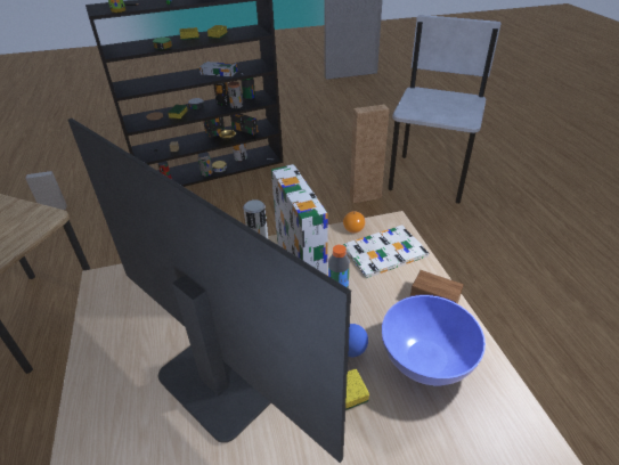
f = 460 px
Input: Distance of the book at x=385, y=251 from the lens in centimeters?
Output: 118.5 centimetres
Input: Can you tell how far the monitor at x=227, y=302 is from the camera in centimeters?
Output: 69.8 centimetres
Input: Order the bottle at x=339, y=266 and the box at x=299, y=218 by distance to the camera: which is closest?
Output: the box
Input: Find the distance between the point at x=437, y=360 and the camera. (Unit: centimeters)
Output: 94.2 centimetres
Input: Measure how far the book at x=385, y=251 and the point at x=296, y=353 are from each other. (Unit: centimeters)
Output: 61.6 centimetres
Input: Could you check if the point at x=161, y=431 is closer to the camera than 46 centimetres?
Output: no
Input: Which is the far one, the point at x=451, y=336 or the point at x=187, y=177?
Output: the point at x=187, y=177
